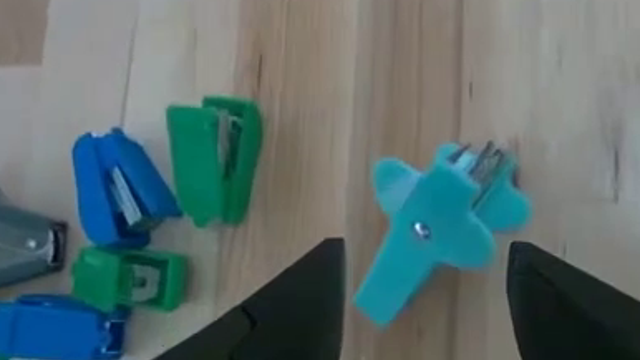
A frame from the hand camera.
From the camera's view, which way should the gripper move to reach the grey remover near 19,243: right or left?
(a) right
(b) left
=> b
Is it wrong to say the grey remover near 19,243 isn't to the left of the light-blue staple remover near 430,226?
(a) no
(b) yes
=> b
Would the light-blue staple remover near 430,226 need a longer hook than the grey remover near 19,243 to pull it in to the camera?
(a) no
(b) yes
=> a
